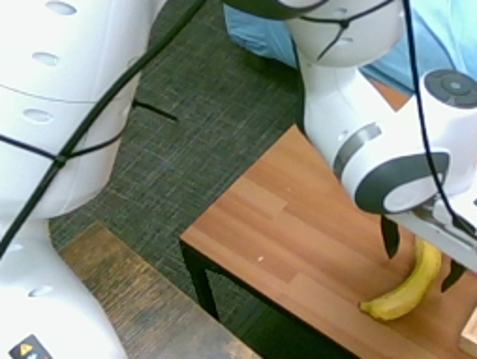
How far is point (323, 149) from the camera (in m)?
0.833
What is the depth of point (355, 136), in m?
0.801
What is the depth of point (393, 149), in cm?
77.9
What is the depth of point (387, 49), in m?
0.625
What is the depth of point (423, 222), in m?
0.956
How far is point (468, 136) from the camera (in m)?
0.810
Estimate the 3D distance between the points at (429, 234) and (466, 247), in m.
0.056
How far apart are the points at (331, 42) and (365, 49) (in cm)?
2.8
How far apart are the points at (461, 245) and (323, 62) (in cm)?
38.2
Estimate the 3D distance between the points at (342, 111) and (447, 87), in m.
0.116
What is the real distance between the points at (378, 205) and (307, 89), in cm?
14.7
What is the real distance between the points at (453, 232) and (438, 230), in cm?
2.2
